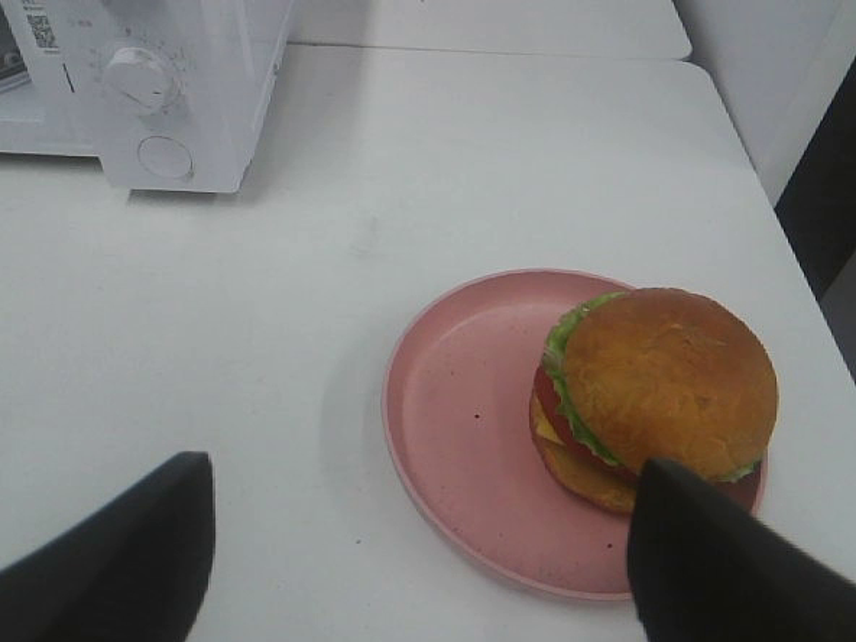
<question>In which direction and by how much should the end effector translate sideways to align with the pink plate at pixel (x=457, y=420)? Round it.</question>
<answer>Maybe 2 cm to the right.</answer>
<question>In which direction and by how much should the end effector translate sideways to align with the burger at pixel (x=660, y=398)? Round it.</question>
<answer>Maybe 11 cm to the right.</answer>
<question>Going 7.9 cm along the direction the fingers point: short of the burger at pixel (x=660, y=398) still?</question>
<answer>yep</answer>
